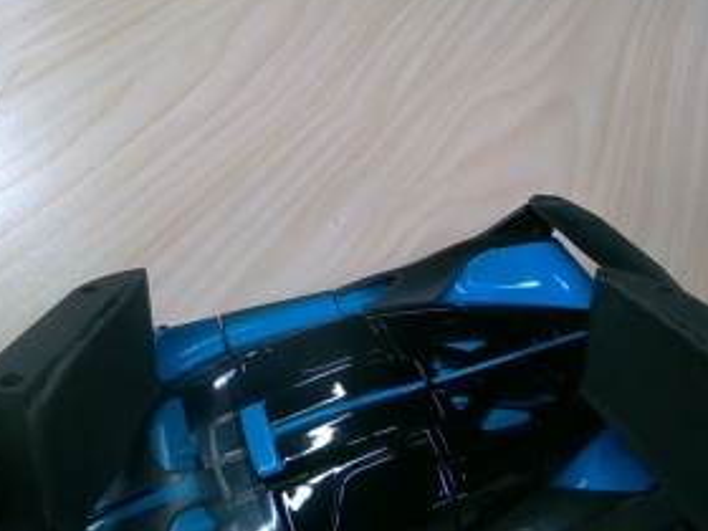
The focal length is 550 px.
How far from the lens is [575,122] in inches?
8.09

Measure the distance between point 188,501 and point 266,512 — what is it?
12 mm

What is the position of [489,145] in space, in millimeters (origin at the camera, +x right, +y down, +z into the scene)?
(46, -41, 191)

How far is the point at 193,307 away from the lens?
0.136 metres

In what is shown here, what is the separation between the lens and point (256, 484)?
7.5 cm

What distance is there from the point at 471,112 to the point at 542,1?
0.106 m

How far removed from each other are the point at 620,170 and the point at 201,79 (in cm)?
15.0

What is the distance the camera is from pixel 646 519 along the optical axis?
81 millimetres

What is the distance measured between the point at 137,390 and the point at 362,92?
0.151m

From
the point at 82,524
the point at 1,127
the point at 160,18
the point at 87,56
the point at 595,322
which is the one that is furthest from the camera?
the point at 160,18

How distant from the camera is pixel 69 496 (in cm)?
6.3

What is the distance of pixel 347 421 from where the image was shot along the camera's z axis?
0.263ft

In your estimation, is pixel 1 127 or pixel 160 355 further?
pixel 1 127

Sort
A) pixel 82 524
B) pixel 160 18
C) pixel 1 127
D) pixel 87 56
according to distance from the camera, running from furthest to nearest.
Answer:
pixel 160 18
pixel 87 56
pixel 1 127
pixel 82 524

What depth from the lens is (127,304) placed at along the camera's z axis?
81 mm

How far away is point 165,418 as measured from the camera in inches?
3.28

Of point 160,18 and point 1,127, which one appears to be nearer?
point 1,127

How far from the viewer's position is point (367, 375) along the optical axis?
8.5 centimetres

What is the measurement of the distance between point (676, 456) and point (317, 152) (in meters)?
0.134

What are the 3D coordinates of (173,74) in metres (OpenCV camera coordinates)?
(-0.067, -0.071, 0.198)

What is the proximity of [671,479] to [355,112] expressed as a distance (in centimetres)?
15.2

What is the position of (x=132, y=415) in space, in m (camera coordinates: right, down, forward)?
(-0.033, 0.023, 0.080)

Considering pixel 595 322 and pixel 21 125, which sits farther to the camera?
pixel 21 125
